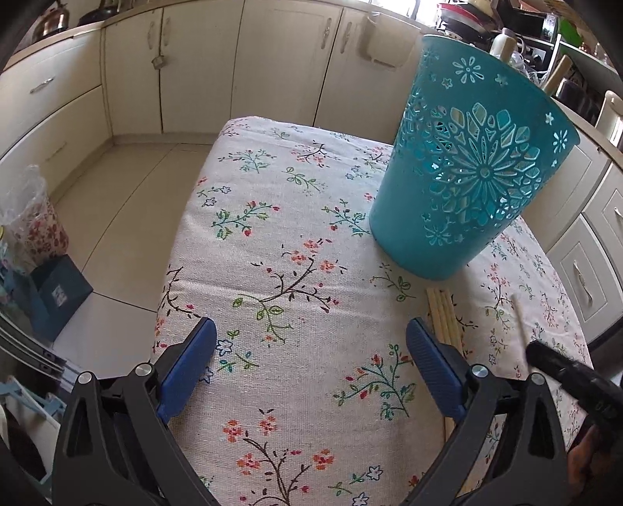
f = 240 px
Operator: The surface at [161, 206] and the surface at [171, 337]: distance? Report lengths in centimeters.
Robot: My estimate is 78.6 cm.
Operator: Please determine whether the surface at [483, 269] is closer to the camera than the surface at [271, 353].
Robot: nope
Operator: the depth at the surface at [171, 337]? Report lengths in centimeters.
Robot: 10.6 cm.
Operator: I'd like the distance from the camera to the surface at [199, 342]. Report lengths in centimeters.
Robot: The camera is 9.2 cm from the surface at [199, 342].
